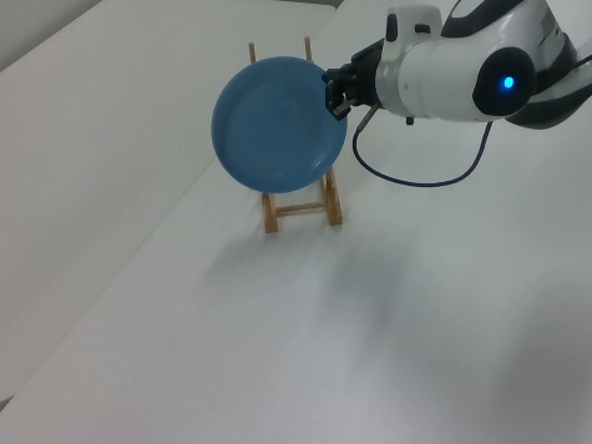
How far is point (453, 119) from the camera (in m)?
0.80
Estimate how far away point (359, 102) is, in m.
0.95
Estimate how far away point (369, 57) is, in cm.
91.9
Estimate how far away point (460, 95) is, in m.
0.76
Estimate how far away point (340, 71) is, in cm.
102.9
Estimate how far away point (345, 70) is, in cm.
101.2
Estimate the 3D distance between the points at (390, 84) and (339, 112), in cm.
12.9
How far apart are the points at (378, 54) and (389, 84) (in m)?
0.07
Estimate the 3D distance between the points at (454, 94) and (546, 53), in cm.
12.6
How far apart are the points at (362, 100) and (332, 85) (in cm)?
7.8
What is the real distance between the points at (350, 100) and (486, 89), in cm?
25.0
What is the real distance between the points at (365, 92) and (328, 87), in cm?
9.8
